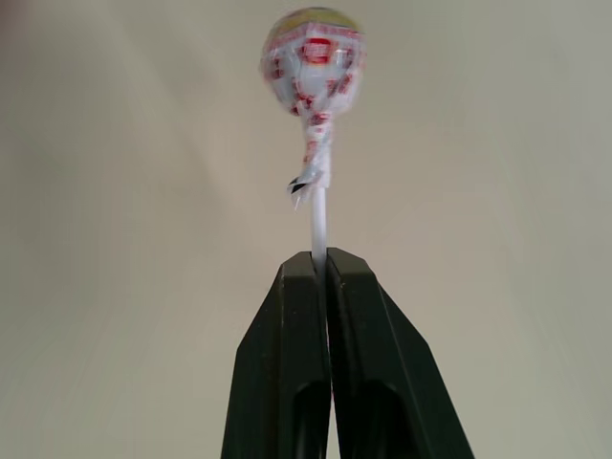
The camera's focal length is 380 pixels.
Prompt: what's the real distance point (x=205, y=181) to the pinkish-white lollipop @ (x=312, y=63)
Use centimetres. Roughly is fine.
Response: They're about 8 centimeters apart.

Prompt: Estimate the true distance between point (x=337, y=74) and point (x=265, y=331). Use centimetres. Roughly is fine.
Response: Somewhere around 7 centimeters.

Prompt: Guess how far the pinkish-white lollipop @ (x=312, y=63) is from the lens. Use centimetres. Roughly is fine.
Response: Looks like 10 centimeters.

